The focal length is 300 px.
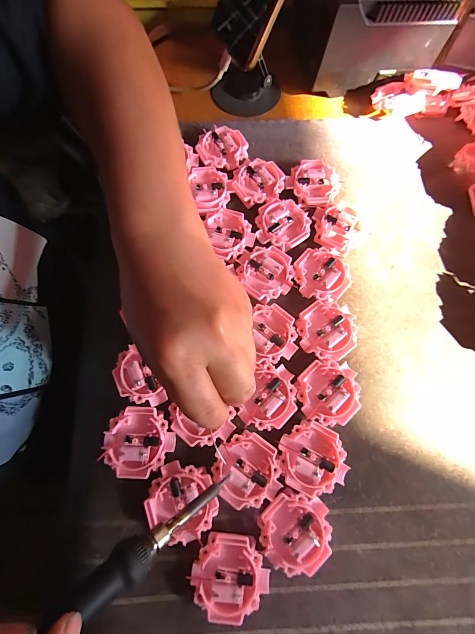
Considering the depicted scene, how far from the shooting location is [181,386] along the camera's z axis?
156mm

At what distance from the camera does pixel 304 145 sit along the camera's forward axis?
341 mm

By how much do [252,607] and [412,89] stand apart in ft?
1.670

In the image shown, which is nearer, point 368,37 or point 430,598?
point 430,598

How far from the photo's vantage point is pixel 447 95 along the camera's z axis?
1.142 feet

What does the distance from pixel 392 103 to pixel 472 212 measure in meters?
0.153

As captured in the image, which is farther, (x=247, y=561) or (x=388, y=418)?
(x=388, y=418)

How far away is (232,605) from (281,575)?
0.042 m

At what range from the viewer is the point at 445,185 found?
0.331m

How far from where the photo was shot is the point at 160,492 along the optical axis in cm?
23.1

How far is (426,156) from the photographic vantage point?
339mm

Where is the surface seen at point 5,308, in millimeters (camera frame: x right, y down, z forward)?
(-187, -7, 243)

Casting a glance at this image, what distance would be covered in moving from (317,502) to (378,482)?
5.6 cm

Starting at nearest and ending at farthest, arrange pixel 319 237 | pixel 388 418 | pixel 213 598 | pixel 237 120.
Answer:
pixel 213 598 < pixel 388 418 < pixel 319 237 < pixel 237 120

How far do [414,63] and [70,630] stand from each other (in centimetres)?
55.2

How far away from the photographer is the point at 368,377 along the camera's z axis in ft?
0.885

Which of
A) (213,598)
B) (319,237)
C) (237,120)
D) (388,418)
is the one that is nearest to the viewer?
(213,598)

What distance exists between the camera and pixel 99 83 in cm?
20.0

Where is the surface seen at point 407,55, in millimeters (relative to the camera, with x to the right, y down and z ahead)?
(189, -290, 334)

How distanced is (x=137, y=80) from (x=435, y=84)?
12.62 inches

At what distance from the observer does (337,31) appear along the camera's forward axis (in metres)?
0.299

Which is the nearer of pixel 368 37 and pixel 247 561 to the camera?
pixel 247 561

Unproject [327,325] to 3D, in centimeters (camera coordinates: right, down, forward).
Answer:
(8.0, 0.7, 26.8)
